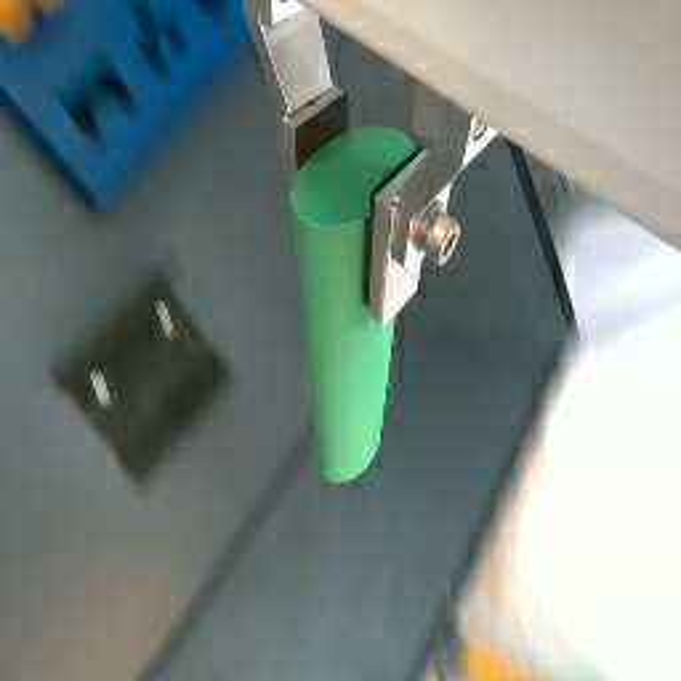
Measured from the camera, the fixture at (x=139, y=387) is 16 inches away.
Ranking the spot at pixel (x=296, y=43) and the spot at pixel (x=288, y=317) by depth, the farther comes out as the spot at pixel (x=288, y=317).
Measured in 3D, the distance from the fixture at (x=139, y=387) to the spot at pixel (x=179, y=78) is 9 inches.
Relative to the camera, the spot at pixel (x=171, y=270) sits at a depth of 17 inches.
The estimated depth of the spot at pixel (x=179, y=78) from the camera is 15 inches.
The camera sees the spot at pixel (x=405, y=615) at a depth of 17 inches.
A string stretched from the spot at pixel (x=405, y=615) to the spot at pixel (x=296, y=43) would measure 17 inches.
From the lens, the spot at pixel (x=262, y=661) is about 16 inches away.
